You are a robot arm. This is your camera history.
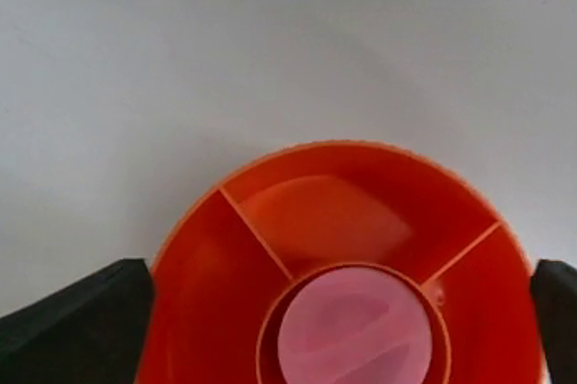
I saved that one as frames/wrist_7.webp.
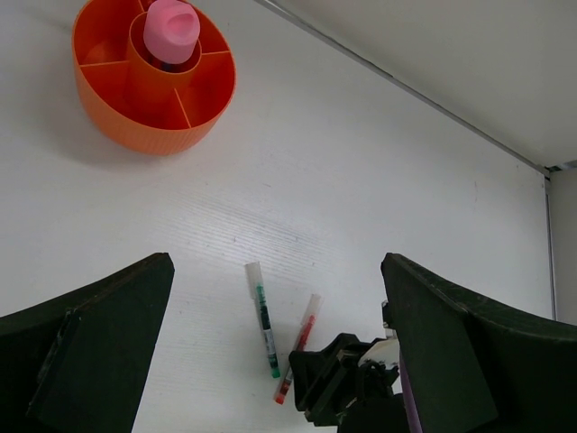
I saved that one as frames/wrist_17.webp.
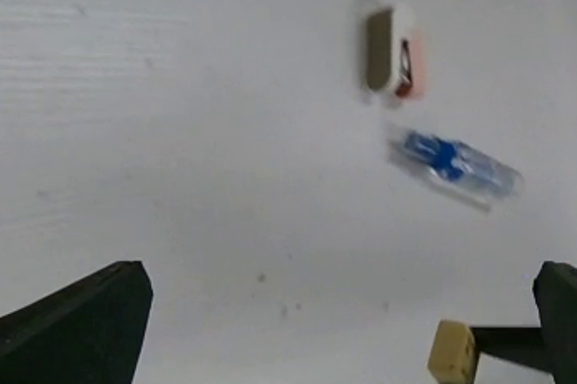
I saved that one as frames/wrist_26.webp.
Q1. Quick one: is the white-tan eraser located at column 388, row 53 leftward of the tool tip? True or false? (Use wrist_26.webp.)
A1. False.

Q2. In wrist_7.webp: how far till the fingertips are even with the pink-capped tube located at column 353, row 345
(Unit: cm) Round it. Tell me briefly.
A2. The pink-capped tube located at column 353, row 345 is 1 cm ahead.

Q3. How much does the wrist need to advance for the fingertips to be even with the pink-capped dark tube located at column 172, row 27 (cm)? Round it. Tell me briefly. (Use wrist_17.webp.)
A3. About 21 cm, forward only.

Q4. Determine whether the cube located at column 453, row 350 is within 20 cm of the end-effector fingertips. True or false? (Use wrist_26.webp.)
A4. True.

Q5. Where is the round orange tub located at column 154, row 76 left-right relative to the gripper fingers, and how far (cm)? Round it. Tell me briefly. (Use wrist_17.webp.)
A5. 11 cm left, approximately.

